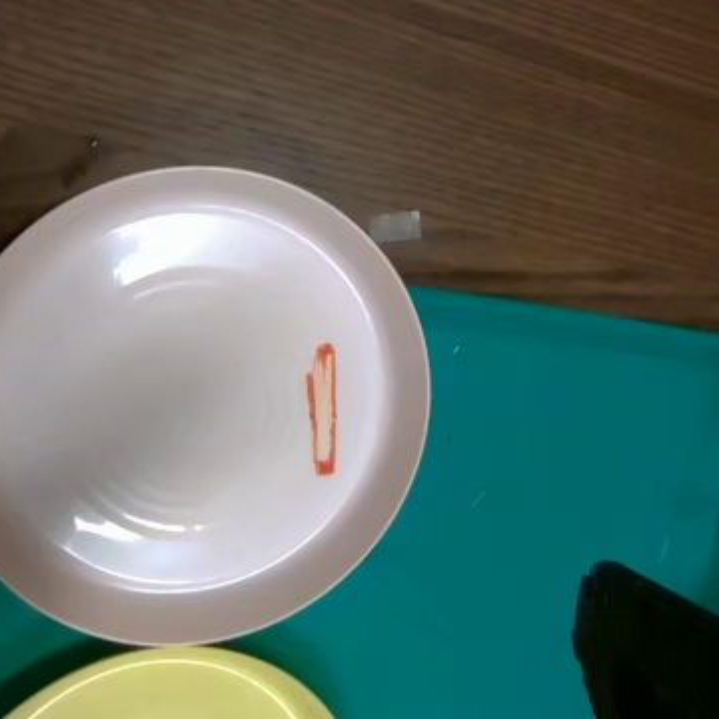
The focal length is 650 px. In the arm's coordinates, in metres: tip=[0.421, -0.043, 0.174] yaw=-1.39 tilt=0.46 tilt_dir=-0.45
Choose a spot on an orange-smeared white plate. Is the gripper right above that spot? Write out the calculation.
Orange-smeared white plate: at (182, 380)
Spot straight below the gripper: (141, 408)
Gap right in the image ~ 0.016 m
Gap up in the image ~ 0.010 m
Image right, in the arm's axes = (cos(yaw), sin(yaw)) = (cos(-1.39), sin(-1.39)) = (0.180, -0.984)
Image up, in the arm's axes = (-sin(yaw), cos(yaw)) = (0.984, 0.180)
Move = gap right * image right + gap up * image up = 0.016 * (0.180, -0.984) + 0.010 * (0.984, 0.180) = (0.013, -0.014) m
New position = tip + move = (0.421, -0.043) + (0.013, -0.014) = (0.434, -0.057) m
Length of the move = sqrt(0.013**2 + (-0.014)**2) = 0.019 m
Lined up (within 0.02 m)? 0.019 < 0.02, so yes
